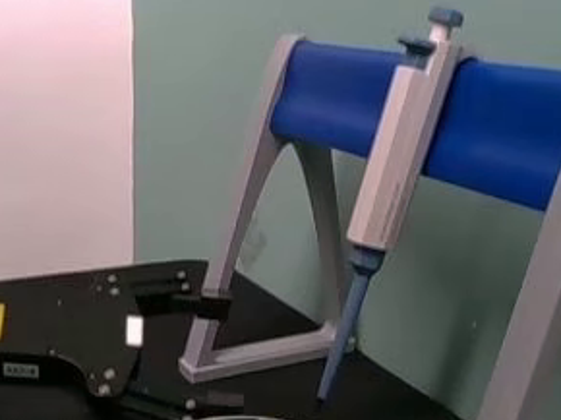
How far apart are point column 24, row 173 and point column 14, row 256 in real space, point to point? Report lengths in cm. About 12.8 centimetres.
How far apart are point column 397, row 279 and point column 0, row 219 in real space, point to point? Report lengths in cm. About 65.7 centimetres.
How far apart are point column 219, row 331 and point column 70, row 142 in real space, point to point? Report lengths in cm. About 48.8 centimetres.
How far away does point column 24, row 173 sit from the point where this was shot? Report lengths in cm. Maybe 106.6 centimetres.
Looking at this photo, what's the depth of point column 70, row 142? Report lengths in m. Somewhere near 1.082 metres.
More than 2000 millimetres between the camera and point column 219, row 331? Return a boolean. false
